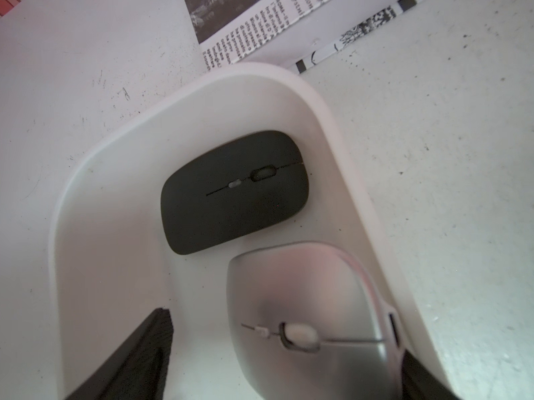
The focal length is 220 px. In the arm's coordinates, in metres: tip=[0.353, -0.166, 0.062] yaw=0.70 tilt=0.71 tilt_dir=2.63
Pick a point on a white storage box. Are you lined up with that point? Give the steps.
White storage box: pixel (119, 274)
Where the gripper would land, going straight down: (269, 323)
Gap right in the picture ≈ -0.108 m
Gap up in the picture ≈ 0.013 m
Picture right, in the arm's axes = (cos(yaw), sin(yaw)) = (cos(0.70), sin(0.70)) = (0.765, 0.644)
Picture up, in the arm's axes = (-sin(yaw), cos(yaw)) = (-0.644, 0.765)
Move = gap right × picture right + gap up × picture up = -0.108 × (0.765, 0.644) + 0.013 × (-0.644, 0.765) = (-0.091, -0.060) m
Goal = tip + move = (0.353, -0.166) + (-0.091, -0.060) = (0.262, -0.226) m
Length of the move = √((-0.091)² + (-0.060)²) = 0.109 m
Lined up (within 0.02 m)? 0.109 ≥ 0.02, so no
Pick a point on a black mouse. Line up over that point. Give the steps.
Black mouse: pixel (239, 189)
Where the gripper would land, going straight down: (269, 323)
Gap right in the picture ≈ -0.026 m
Gap up in the picture ≈ 0.062 m
Picture right, in the arm's axes = (cos(yaw), sin(yaw)) = (cos(0.70), sin(0.70)) = (0.765, 0.644)
Picture up, in the arm's axes = (-sin(yaw), cos(yaw)) = (-0.644, 0.765)
Move = gap right × picture right + gap up × picture up = -0.026 × (0.765, 0.644) + 0.062 × (-0.644, 0.765) = (-0.060, 0.031) m
Goal = tip + move = (0.353, -0.166) + (-0.060, 0.031) = (0.293, -0.135) m
Length of the move = √((-0.060)² + 0.031²) = 0.068 m
Already lined up (within 0.02 m)? 0.068 ≥ 0.02, so no
